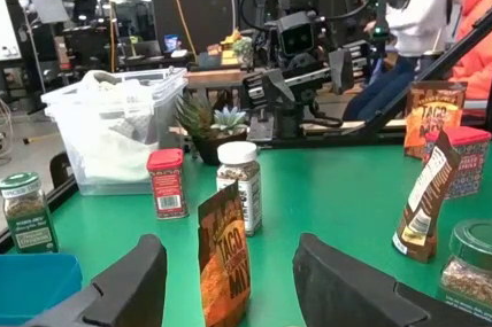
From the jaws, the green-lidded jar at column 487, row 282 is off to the right as seen in the photo.
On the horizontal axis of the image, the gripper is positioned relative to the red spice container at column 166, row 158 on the right.
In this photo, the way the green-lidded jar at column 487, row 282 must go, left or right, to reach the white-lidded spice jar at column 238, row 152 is left.
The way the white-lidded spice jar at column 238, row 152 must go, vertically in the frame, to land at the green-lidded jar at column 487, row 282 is down.
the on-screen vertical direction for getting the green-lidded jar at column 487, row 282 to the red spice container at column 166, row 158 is up
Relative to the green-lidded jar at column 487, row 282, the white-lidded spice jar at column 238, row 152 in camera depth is farther.
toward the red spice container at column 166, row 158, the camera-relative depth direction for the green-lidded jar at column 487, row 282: farther
